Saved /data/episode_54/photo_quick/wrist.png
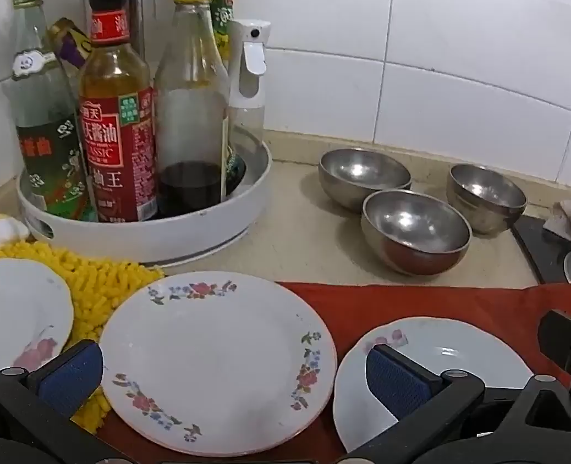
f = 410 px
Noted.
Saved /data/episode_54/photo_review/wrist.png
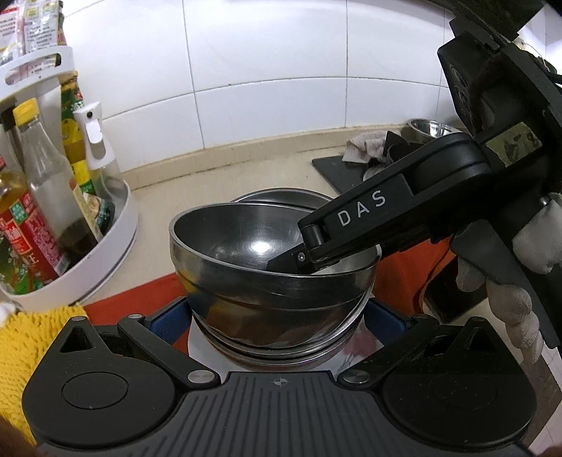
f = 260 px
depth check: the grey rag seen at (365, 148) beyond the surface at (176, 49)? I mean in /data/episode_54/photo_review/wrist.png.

Yes.

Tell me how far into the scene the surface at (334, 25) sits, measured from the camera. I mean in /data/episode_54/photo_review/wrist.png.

The depth of the surface at (334, 25) is 39 cm.

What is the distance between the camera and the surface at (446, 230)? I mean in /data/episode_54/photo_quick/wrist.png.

Looking through the camera, the surface at (446, 230) is about 41 cm away.

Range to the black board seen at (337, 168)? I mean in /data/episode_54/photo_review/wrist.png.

The range from the camera to the black board seen at (337, 168) is 48 cm.

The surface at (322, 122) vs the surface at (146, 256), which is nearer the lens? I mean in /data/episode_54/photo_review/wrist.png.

For the surface at (322, 122) versus the surface at (146, 256), closer to the camera is the surface at (146, 256).

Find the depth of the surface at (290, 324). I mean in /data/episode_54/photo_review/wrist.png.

Relative to the camera, the surface at (290, 324) sits at a depth of 10 cm.

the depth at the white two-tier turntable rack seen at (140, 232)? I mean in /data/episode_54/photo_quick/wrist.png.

The distance between the lens and the white two-tier turntable rack seen at (140, 232) is 34 cm.

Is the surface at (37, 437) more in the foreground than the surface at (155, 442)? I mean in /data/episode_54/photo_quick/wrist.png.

Yes.

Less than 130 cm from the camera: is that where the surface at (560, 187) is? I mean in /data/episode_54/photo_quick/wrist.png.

Yes.

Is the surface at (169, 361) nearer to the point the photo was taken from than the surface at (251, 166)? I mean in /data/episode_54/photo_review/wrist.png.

Yes.

